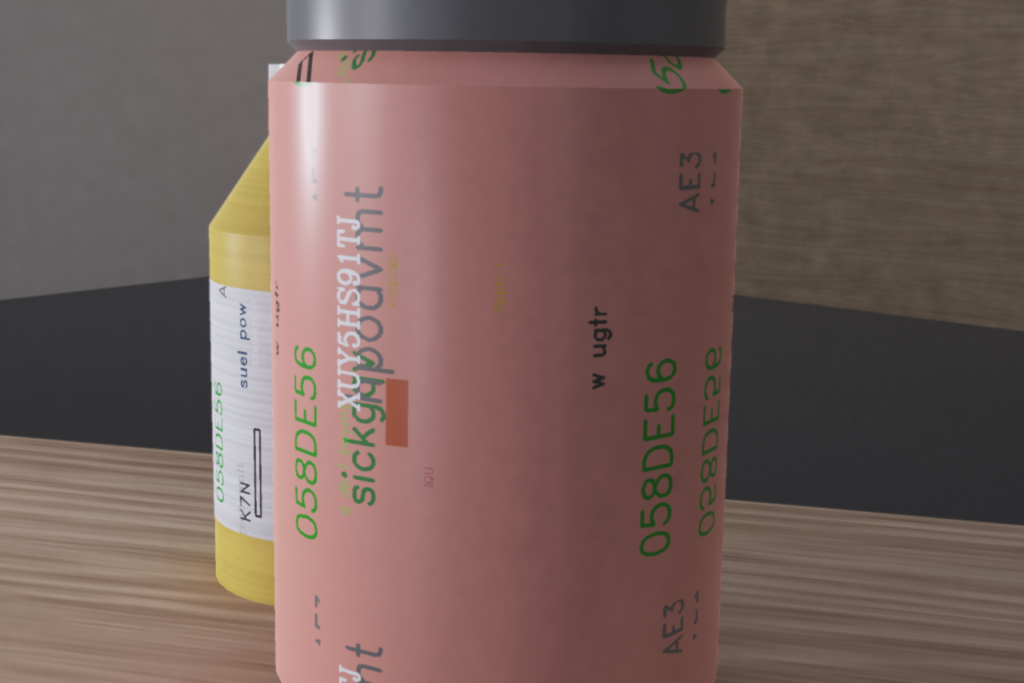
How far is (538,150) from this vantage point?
0.23 m

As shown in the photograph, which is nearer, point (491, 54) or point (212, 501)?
point (491, 54)

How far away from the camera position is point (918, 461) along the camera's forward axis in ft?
6.59

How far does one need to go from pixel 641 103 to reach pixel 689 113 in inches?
0.42

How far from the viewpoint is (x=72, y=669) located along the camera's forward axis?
293 millimetres

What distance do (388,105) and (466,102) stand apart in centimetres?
1.3

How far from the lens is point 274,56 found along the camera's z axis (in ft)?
12.31

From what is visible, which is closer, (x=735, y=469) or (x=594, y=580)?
(x=594, y=580)

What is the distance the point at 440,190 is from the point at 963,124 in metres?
3.06

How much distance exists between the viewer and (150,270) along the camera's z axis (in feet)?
11.64

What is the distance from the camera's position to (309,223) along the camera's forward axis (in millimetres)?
246

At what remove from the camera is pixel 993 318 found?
10.217ft

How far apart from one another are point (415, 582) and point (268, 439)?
0.291 feet

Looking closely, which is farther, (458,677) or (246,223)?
(246,223)

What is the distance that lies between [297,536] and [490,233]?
6.8 centimetres

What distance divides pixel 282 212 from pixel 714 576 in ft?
0.33

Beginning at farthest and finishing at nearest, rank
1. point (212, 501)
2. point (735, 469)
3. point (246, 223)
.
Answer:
point (735, 469) → point (212, 501) → point (246, 223)

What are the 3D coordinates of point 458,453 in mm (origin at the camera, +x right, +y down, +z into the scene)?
(-9, 18, 239)

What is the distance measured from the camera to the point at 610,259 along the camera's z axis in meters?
0.24

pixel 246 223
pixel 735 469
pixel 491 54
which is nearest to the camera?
pixel 491 54

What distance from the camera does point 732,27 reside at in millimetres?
3439

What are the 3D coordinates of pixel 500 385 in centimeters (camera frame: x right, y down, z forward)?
(-0.2, 0.7, 23.6)

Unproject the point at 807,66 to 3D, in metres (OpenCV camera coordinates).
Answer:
(0.663, -0.617, 3.324)
